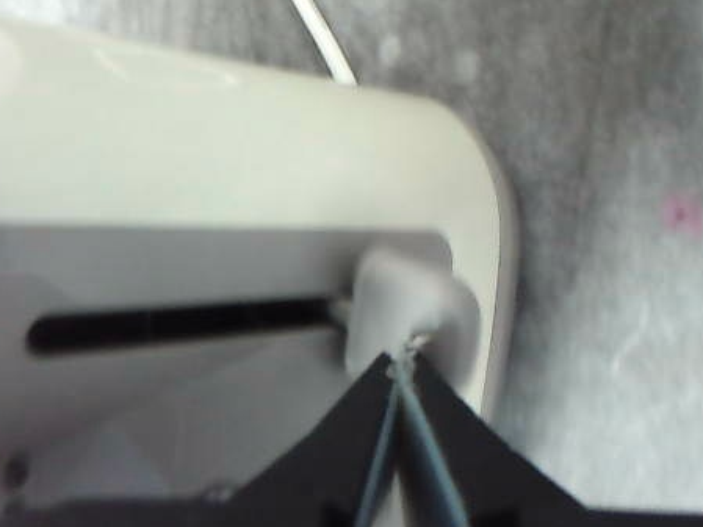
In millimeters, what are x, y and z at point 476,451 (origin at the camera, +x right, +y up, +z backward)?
(16, -25, -93)

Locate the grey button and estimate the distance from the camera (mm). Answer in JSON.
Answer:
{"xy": [398, 301], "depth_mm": 147}

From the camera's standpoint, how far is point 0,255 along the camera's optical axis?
0.354 ft

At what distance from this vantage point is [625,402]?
0.187m

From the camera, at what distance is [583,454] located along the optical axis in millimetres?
198

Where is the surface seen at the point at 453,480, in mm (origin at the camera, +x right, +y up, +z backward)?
(12, -26, -86)

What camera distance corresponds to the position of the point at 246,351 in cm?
13.7

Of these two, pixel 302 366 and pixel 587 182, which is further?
pixel 587 182

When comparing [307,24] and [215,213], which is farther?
[307,24]

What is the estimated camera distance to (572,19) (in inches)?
7.62

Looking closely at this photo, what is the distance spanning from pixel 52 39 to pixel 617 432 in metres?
0.163

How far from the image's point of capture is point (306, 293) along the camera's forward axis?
14.3 cm

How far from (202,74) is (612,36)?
0.364 ft

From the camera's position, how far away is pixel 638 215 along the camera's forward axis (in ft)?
0.594

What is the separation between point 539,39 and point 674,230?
0.229ft

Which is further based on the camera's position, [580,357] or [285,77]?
[580,357]

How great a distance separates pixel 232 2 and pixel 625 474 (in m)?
0.271

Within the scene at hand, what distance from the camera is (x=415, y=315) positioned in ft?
0.477
